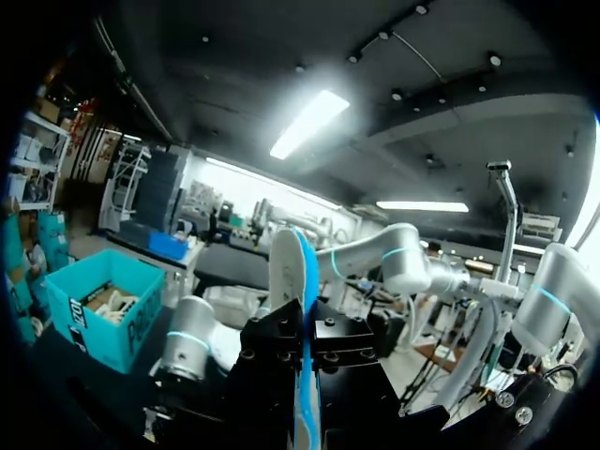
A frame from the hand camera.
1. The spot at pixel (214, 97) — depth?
2.388 m
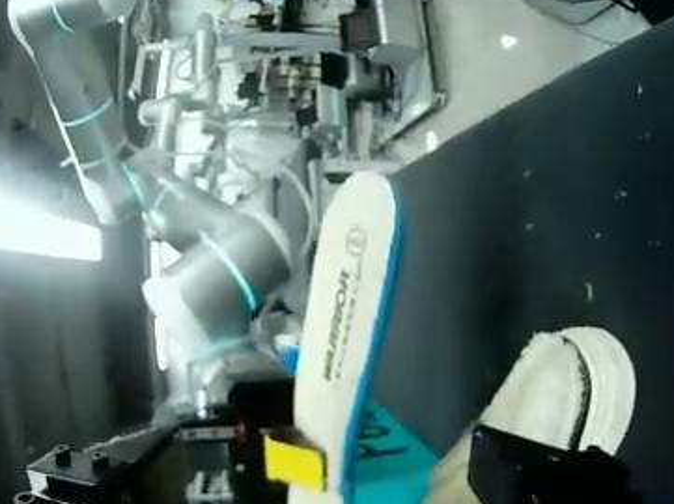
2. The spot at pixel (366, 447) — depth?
0.478 m
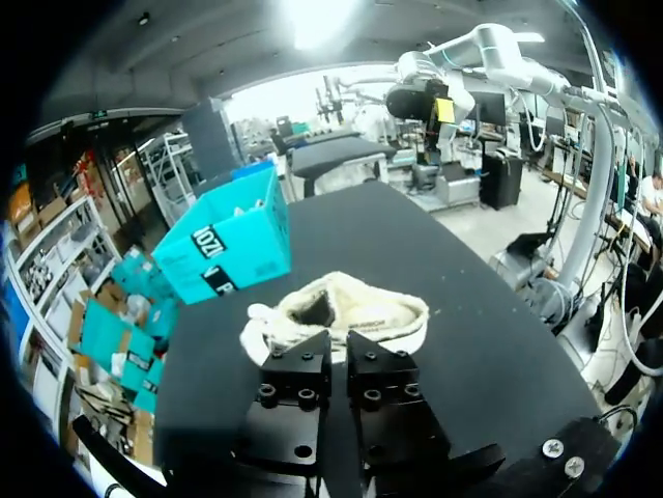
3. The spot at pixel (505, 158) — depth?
1.469 m
